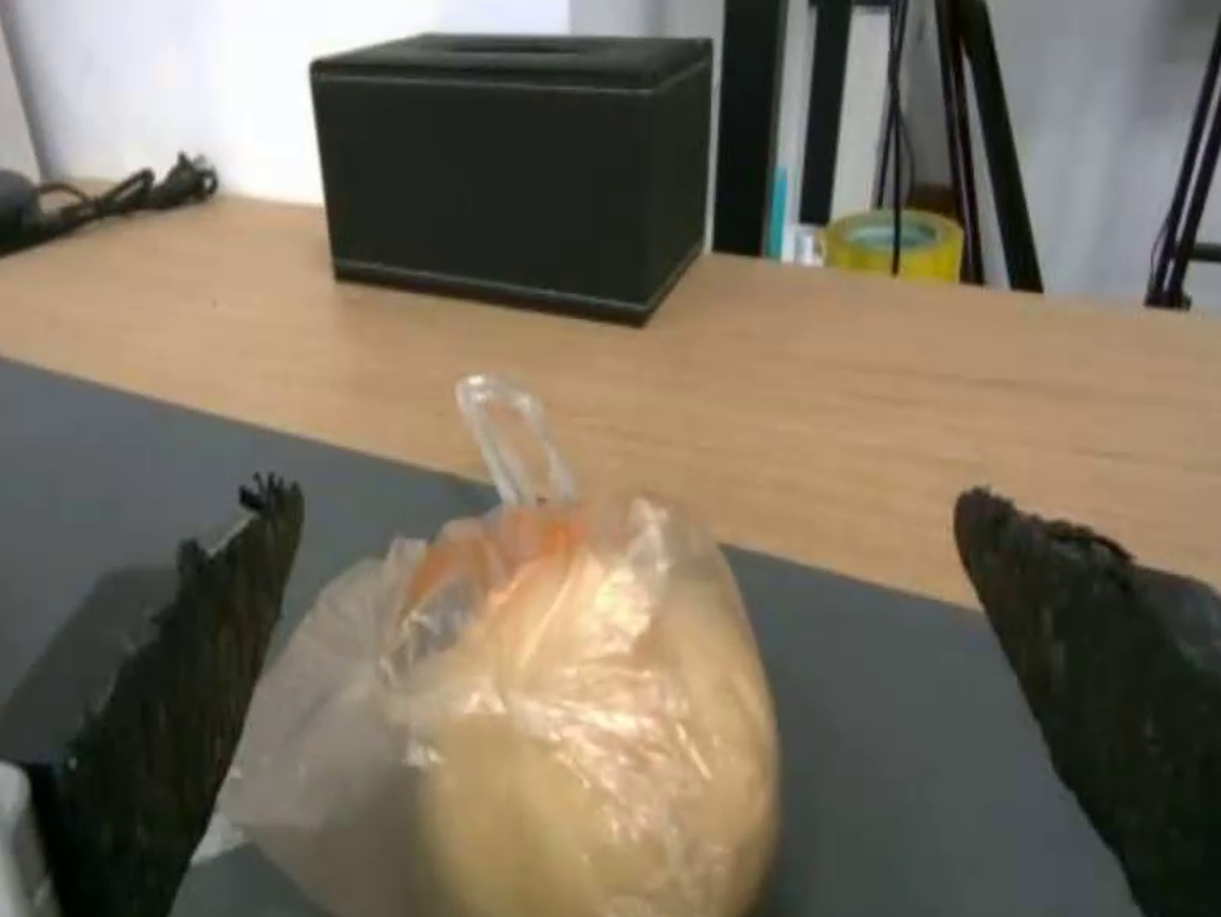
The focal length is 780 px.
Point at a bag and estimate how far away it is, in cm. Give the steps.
Location: (507, 759)
Edge pixels: (327, 588), (762, 879)
Apparent size = √((762 − 327)² + (879 − 588)²) = 523 px
True size ≈ 10.5 cm
Depth = focal length × true size ÷ apparent size = 780 × 10.5 ÷ 523 = 15.7 cm
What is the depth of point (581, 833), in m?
0.140
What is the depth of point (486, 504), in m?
0.286
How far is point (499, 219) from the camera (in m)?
0.421
